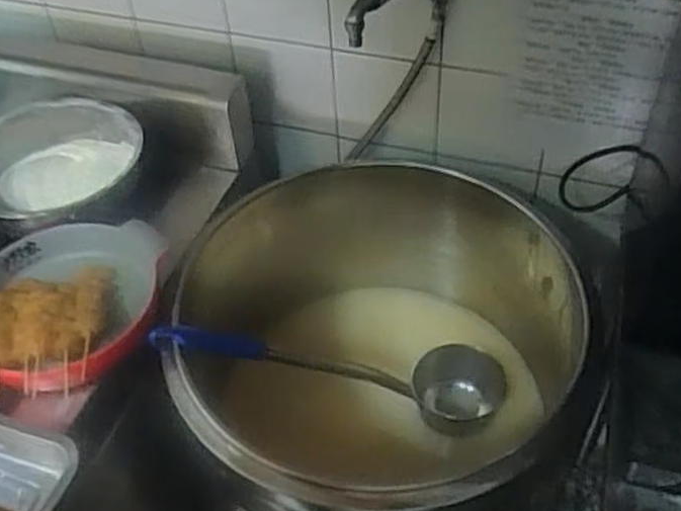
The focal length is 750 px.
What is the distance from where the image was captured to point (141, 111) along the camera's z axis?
102.4 centimetres

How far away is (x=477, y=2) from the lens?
0.897m

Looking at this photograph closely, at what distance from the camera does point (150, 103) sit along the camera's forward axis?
3.326 feet

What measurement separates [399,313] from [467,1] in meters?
0.461

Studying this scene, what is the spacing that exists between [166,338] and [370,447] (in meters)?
0.496

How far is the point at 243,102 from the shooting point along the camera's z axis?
97.3 cm

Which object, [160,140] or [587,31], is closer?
[587,31]

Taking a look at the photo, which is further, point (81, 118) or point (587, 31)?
point (81, 118)

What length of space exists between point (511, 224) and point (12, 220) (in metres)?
0.623

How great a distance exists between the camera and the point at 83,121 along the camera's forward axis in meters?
1.036

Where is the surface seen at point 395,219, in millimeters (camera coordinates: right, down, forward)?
(83, -57, 1111)

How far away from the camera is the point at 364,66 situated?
1009 millimetres

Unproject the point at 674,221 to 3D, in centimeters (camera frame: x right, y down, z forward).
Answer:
(31.2, -3.3, 68.6)

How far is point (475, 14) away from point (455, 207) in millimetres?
266

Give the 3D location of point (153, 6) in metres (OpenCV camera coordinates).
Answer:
(-0.255, -0.343, 1.027)

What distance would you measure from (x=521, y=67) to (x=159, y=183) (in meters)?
0.525

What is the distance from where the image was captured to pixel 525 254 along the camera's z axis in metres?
0.988

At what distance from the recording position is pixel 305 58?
1.019 meters

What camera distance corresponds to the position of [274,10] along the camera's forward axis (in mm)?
961

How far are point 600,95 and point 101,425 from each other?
2.430 feet

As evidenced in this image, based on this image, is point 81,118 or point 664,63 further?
point 81,118
